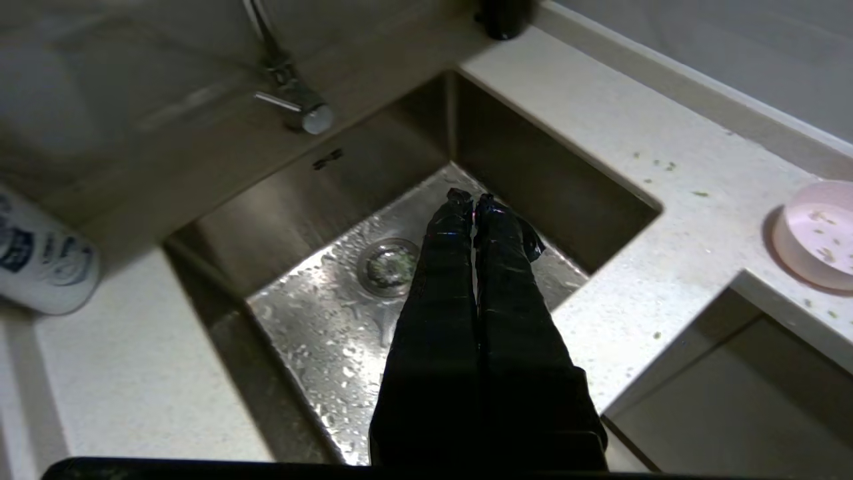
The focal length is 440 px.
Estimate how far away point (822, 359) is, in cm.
44.5
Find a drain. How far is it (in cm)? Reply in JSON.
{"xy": [389, 257], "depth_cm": 78.5}
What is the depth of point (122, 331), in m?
0.510
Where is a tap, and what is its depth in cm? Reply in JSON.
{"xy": [309, 115], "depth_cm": 58.9}
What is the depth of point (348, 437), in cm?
62.7
